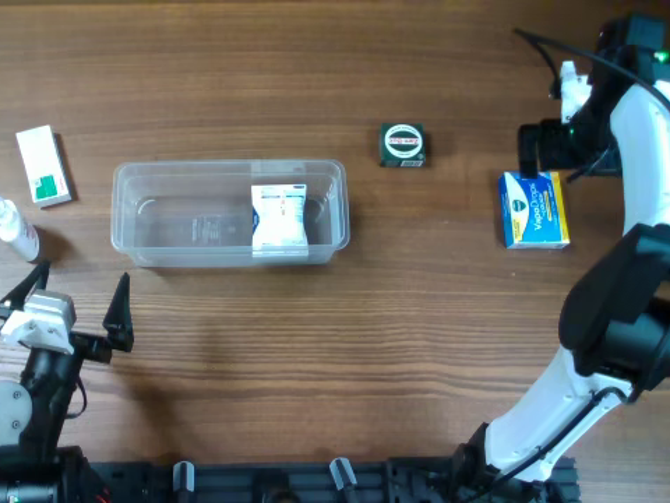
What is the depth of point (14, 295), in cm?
70.5
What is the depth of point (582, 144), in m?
0.721
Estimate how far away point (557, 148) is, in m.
0.770
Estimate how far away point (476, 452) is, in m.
0.711
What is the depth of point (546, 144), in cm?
77.3
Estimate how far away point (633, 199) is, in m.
0.542
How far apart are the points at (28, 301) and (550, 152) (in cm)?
64.9
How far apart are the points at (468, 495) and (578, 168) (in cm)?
40.7
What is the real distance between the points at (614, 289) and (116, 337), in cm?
47.9
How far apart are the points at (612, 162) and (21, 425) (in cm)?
71.2
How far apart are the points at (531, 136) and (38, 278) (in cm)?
62.9
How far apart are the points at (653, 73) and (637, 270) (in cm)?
22.1
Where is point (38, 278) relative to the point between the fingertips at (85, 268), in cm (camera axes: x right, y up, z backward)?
-5.6, -1.2, -0.3
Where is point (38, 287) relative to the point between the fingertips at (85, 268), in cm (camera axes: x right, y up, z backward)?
-5.6, -2.1, -0.2
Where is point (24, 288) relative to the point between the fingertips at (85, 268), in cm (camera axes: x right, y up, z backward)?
-6.0, -2.1, 3.3
